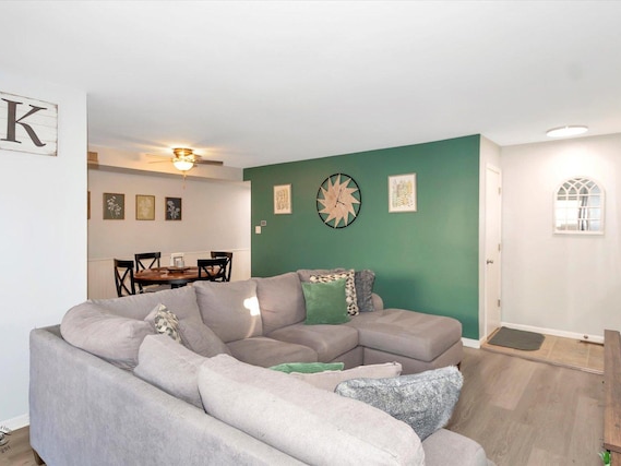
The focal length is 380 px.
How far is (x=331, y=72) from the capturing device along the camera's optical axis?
2.52 metres

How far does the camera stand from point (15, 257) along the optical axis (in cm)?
259

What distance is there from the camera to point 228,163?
21.0ft

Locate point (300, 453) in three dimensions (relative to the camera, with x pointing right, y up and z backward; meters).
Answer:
(-0.02, -0.55, -0.95)

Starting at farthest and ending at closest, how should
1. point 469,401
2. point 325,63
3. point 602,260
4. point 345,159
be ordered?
point 345,159, point 602,260, point 469,401, point 325,63

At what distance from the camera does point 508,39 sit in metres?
2.06

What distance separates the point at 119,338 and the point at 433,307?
3.76 m

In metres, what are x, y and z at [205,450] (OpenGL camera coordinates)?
(-0.29, -0.61, -1.09)

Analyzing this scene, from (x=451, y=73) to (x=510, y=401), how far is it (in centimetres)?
249

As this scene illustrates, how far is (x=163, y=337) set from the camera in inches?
63.6

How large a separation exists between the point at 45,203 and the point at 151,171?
3499 millimetres

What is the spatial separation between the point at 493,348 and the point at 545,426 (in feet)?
5.29

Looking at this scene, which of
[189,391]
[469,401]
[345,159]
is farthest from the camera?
[345,159]

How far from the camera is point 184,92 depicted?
9.66 ft

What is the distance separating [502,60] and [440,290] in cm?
285

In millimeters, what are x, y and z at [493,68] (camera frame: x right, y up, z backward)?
(1175, 1055, -2432)

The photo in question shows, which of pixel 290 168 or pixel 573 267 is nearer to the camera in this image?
pixel 573 267

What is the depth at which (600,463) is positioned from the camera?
7.13 feet

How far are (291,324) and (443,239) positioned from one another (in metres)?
2.19

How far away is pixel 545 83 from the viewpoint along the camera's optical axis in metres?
2.68

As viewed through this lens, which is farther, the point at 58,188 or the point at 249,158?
the point at 249,158

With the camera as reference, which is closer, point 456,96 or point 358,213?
point 456,96

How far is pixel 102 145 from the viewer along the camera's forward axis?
16.7ft
